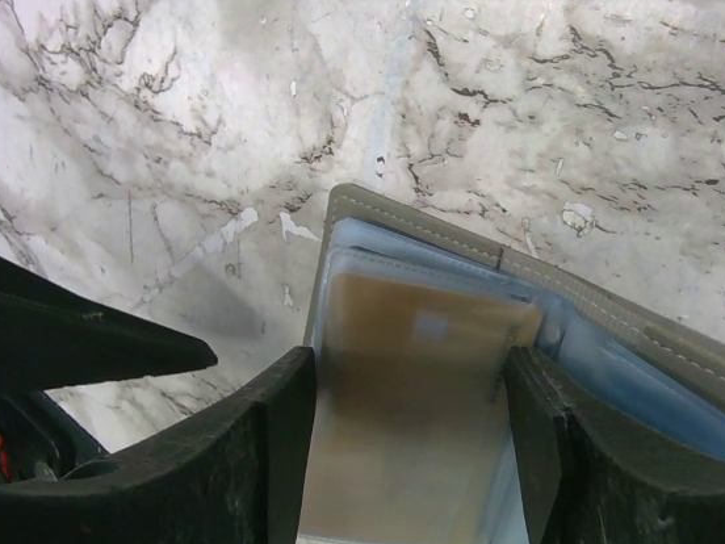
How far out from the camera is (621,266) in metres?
0.130

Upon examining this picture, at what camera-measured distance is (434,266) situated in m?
0.156

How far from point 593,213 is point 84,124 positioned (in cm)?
22.7

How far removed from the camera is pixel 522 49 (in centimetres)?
13.5

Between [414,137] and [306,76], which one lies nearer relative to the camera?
[414,137]

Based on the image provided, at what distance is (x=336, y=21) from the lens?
0.169m

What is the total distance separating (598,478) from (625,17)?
0.099 meters

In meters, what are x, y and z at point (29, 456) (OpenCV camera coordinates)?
(-0.205, 0.115, 0.379)

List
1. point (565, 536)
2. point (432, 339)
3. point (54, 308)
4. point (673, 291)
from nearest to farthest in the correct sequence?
point (565, 536), point (673, 291), point (432, 339), point (54, 308)

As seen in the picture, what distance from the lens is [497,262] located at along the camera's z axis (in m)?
0.149

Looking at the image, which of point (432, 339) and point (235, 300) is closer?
point (432, 339)

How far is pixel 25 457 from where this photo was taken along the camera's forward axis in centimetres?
38.4

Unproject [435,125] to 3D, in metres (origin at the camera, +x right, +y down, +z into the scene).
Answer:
(0.020, -0.040, 0.155)

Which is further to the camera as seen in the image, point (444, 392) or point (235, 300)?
point (235, 300)

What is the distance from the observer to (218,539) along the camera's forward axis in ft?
0.276

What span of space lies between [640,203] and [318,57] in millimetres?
104

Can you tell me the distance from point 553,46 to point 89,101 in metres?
0.206

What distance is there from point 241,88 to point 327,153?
0.043 m

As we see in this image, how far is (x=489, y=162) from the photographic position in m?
0.146

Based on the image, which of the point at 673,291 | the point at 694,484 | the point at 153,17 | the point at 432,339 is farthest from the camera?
the point at 153,17

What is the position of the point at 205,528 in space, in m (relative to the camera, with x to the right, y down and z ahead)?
(-0.021, 0.035, 0.079)

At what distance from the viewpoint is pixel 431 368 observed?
0.148m

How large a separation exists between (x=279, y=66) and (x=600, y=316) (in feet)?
0.410
